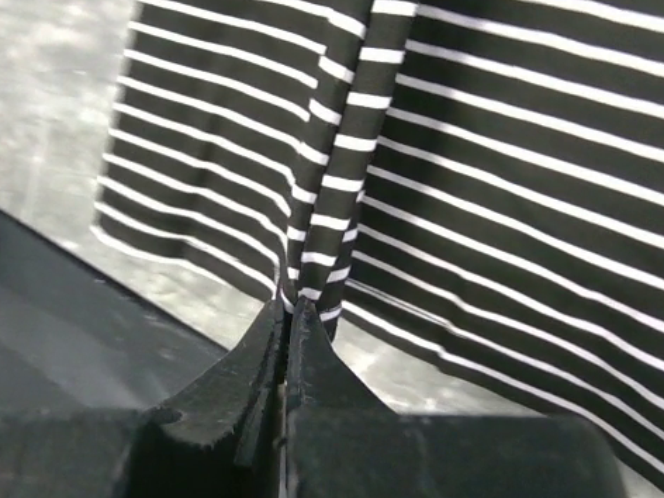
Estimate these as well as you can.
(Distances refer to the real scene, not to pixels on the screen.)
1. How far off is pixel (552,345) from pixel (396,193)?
6.6 cm
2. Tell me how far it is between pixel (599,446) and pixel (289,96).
17.0 cm
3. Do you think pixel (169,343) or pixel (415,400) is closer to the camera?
pixel (415,400)
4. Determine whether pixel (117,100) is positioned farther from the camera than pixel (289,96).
yep
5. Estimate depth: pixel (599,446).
3.4 cm
